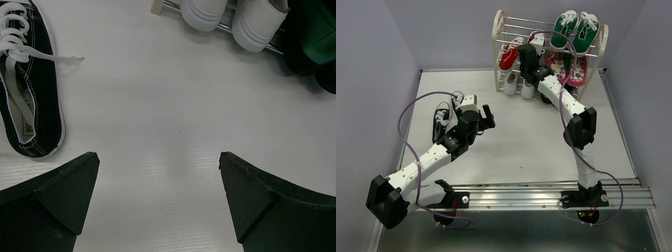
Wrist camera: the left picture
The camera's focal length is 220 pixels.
<question>Does the white sneakers at (205,8) lie left or right of the jaws? Answer in a sentence.</question>
<answer>The white sneakers at (205,8) is positioned to the gripper's right.</answer>
<question>Determine the axial distance between the fingertips and the white sneakers at (205,8). Measure in centimetres. Answer in a sentence.</question>
<answer>The remaining forward travel before the fingers are even with the white sneakers at (205,8) is 28.1 cm.</answer>
